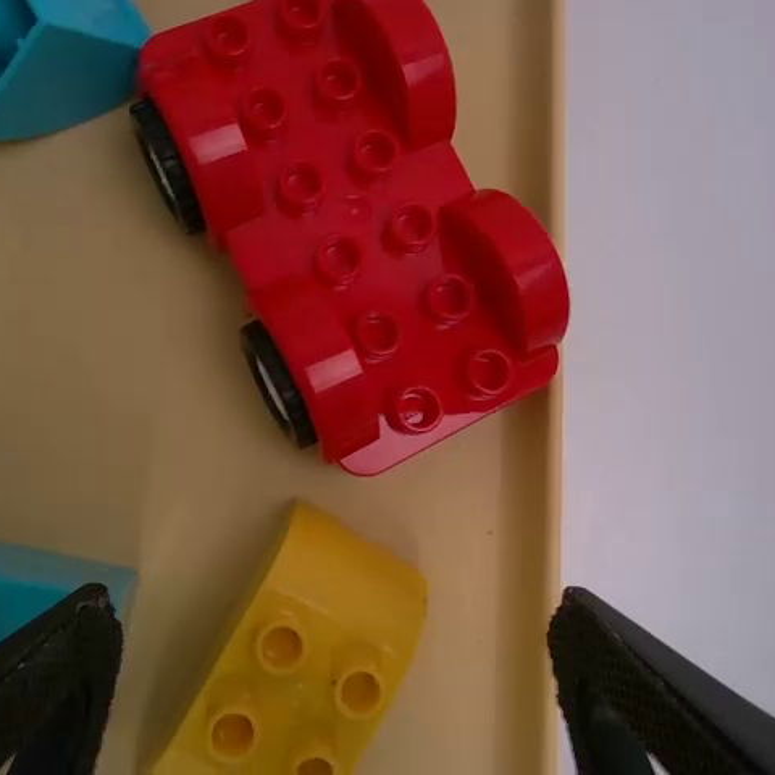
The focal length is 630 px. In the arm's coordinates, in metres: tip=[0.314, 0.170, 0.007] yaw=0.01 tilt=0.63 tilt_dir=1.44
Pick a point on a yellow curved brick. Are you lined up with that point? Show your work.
Yellow curved brick: at (307, 648)
Going straight down, the gripper lands at: (319, 600)
Gap right in the image ≈ -0.003 m
Gap up in the image ≈ -0.008 m
Image right, in the arm's axes = (cos(yaw), sin(yaw)) = (cos(0.01), sin(0.01)) = (1.000, 0.010)
Image up, in the arm's axes = (-sin(yaw), cos(yaw)) = (-0.010, 1.000)
Move = gap right × image right + gap up × image up = -0.003 × (1.000, 0.010) + (-0.008) × (-0.010, 1.000) = (-0.003, -0.008) m
Goal = tip + move = (0.314, 0.170) + (-0.003, -0.008) = (0.311, 0.162) m
Length of the move = √((-0.003)² + (-0.008)²) = 0.009 m
Lined up (within 0.02 m)? 0.009 < 0.02, so yes
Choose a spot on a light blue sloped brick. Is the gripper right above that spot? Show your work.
Light blue sloped brick: at (0, 614)
Going straight down, the gripper lands at: (319, 600)
Gap right in the image ≈ -0.051 m
Gap up in the image ≈ 0.001 m
Image right, in the arm's axes = (cos(yaw), sin(yaw)) = (cos(0.01), sin(0.01)) = (1.000, 0.010)
Image up, in the arm's axes = (-sin(yaw), cos(yaw)) = (-0.010, 1.000)
Move = gap right × image right + gap up × image up = -0.051 × (1.000, 0.010) + 0.001 × (-0.010, 1.000) = (-0.051, 0.000) m
Goal = tip + move = (0.314, 0.170) + (-0.051, 0.000) = (0.263, 0.170) m
Length of the move = √((-0.051)² + 0.000²) = 0.051 m
Lined up (within 0.02 m)? 0.051 ≥ 0.02, so no
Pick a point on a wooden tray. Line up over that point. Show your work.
Wooden tray: at (541, 486)
Going straight down, the gripper lands at: (319, 600)
Gap right in the image ≈ 0.051 m
Gap up in the image ≈ 0.021 m
Image right, in the arm's axes = (cos(yaw), sin(yaw)) = (cos(0.01), sin(0.01)) = (1.000, 0.010)
Image up, in the arm's axes = (-sin(yaw), cos(yaw)) = (-0.010, 1.000)
Move = gap right × image right + gap up × image up = 0.051 × (1.000, 0.010) + 0.021 × (-0.010, 1.000) = (0.051, 0.022) m
Goal = tip + move = (0.314, 0.170) + (0.051, 0.022) = (0.365, 0.192) m
Length of the move = √(0.051² + 0.022²) = 0.056 m
Lined up to begin with (within 0.02 m)? 0.056 ≥ 0.02, so no
